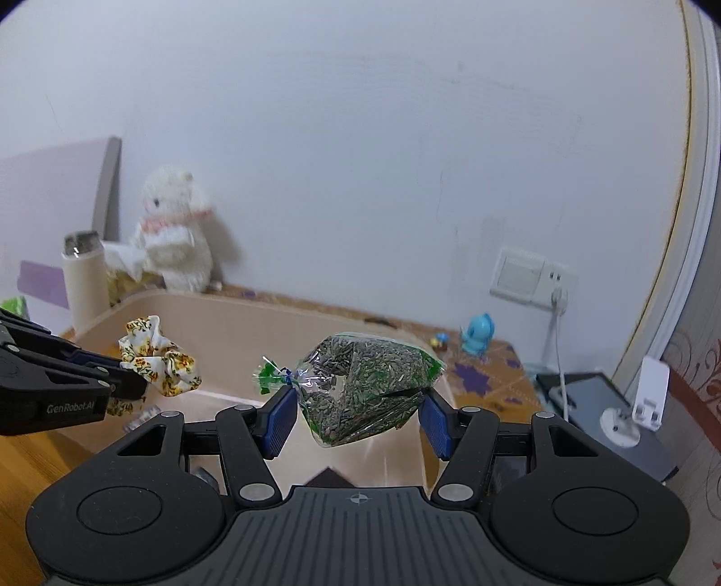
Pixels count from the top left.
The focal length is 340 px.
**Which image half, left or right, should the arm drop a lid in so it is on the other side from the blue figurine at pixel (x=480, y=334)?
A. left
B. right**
A

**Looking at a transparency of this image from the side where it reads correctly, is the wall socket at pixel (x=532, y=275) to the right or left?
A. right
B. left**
A

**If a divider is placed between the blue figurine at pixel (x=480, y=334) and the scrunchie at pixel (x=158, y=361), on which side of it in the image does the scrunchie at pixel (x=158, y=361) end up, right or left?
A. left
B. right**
A

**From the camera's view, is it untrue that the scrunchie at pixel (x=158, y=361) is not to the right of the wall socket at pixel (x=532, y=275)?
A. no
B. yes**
A

